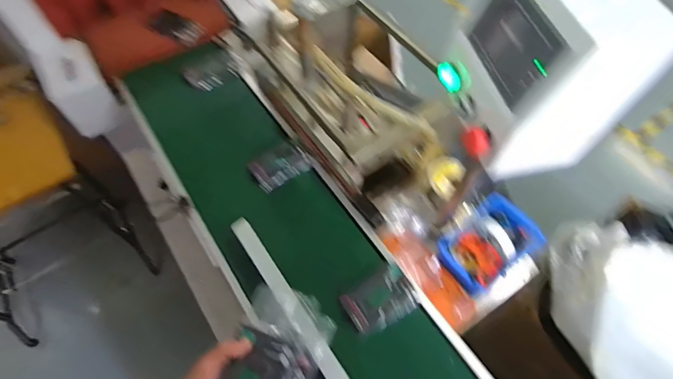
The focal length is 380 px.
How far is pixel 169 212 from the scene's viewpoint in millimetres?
886

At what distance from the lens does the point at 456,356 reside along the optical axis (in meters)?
0.677

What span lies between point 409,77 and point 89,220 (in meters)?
1.453

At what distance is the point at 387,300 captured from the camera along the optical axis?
0.699 meters

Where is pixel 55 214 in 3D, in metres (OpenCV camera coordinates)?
(-1.104, 0.099, 1.502)

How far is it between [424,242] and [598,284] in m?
0.420

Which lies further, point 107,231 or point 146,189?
point 107,231

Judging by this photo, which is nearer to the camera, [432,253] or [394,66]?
[432,253]

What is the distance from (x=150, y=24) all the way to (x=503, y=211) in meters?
1.096

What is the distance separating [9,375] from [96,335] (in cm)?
28.6

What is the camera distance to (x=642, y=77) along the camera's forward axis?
0.381m

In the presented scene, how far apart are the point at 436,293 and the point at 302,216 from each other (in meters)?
0.328

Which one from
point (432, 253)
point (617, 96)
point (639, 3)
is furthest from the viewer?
point (432, 253)

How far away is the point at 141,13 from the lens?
1.096 metres

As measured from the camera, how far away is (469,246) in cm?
82.1

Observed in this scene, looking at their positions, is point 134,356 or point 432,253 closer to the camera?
point 432,253

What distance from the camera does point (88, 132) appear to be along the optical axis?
1056 mm

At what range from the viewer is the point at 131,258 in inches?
64.73

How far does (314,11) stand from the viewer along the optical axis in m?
0.838

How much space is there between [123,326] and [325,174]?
1332 mm

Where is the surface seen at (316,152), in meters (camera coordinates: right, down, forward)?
(-0.045, -0.081, 0.849)

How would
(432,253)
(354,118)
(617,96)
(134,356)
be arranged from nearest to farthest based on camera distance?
(617,96), (354,118), (432,253), (134,356)

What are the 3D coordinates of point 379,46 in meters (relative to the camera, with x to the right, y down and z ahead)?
(0.184, -0.612, 1.635)
